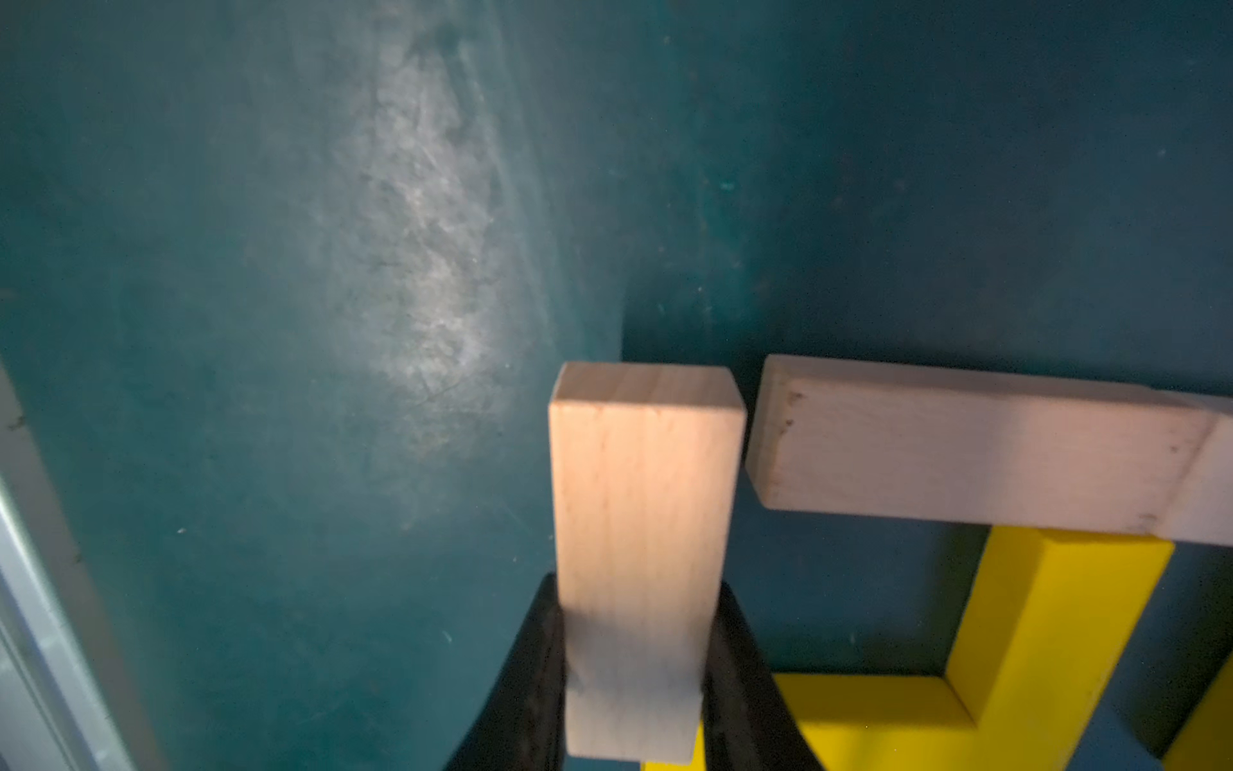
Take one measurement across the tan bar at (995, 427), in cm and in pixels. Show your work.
True size: about 3.1 cm
Edges: (987, 524), (1000, 373)
Size in the image = sqrt((1000 - 987)^2 + (524 - 373)^2) = 152 px
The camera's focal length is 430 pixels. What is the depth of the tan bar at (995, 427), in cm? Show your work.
Distance = focal length * true size / size in the image = 430 * 3.1 / 152 = 8.8 cm
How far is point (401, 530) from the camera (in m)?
0.12
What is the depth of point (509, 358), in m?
0.10
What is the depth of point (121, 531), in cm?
11.6
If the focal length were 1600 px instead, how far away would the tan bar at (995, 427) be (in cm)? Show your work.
Distance = focal length * true size / size in the image = 1600 * 3.1 / 152 = 32.6 cm
